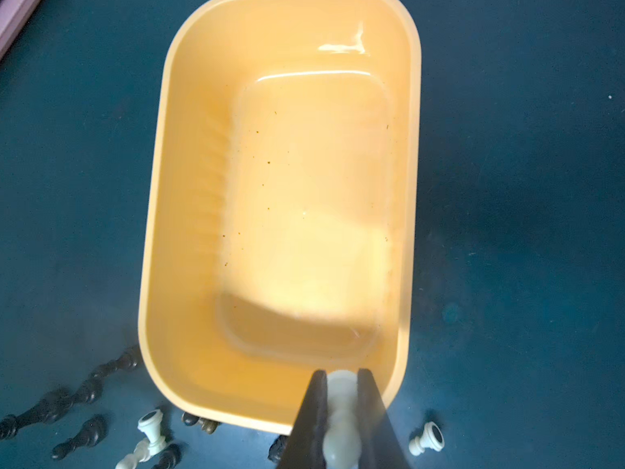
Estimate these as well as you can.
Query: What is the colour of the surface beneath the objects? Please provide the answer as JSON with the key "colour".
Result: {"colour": "dark blue-green"}
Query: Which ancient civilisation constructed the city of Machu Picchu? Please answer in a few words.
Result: The Inca civilisation
Query: I'd like the distance from the camera to the storage box near x=277, y=184. I need it in millimetres. Digits only.
Result: 234
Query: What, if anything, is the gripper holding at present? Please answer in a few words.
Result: A white chess piece
Query: How much farther off is the spot at pixel x=268, y=444 than the spot at pixel x=167, y=137 (millimetres)? Digits only.
Result: 39
Query: In this picture, how far from the camera is the spot at pixel x=330, y=191 (millimetres)? Digits only.
Result: 223
Query: When you look at this picture and think about how far things are from the camera, which would you say is nearer, the spot at pixel x=40, y=391 or the spot at pixel x=242, y=83?
Result: spot at pixel x=242, y=83
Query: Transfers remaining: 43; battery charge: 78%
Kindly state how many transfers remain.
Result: There are 43 transfers remaining.
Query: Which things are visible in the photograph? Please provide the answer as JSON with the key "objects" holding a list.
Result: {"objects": ["container", "black chess pieces", "white chess pieces", "gripper", "tabletop"]}
